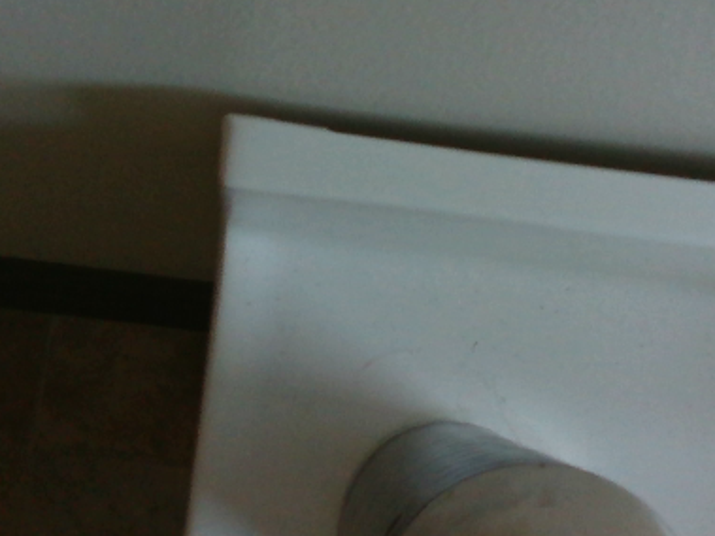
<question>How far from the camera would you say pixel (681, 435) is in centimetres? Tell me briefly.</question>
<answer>35.1 cm or so.</answer>
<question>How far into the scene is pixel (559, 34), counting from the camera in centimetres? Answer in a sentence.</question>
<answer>The depth is 21.4 cm.</answer>
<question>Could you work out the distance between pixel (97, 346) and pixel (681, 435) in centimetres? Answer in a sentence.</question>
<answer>That's roughly 89.4 cm.</answer>
